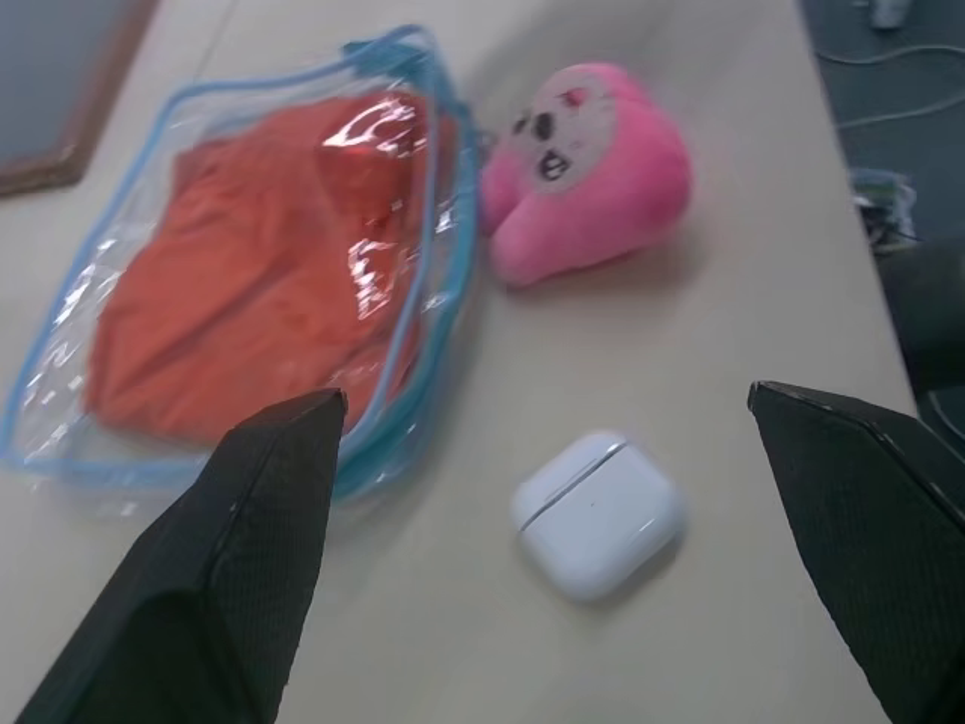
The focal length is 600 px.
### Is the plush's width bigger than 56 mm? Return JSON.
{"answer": true}

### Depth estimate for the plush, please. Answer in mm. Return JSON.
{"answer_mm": 234}

